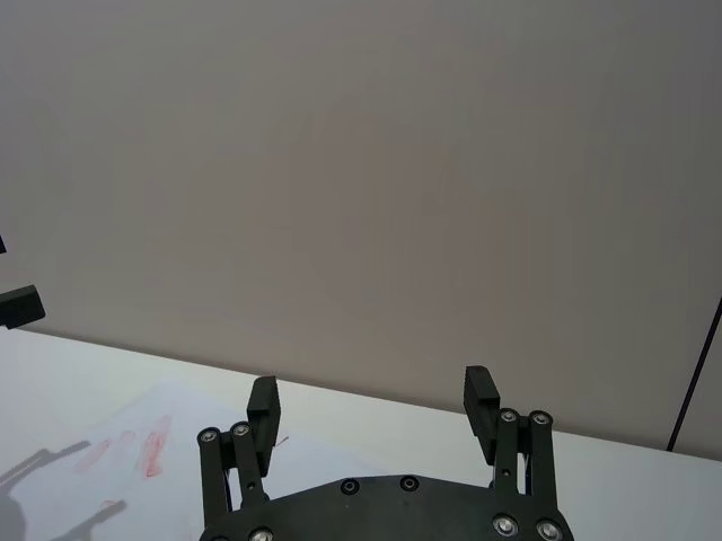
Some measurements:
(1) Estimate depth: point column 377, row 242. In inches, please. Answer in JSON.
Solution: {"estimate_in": 15.3}
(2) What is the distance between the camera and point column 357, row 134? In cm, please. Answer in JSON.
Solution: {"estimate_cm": 35.1}
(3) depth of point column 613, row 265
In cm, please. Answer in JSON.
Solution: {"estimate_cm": 34.5}
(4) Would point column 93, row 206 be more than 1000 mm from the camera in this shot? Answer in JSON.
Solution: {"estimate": false}
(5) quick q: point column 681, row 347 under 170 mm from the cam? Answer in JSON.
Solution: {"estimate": false}
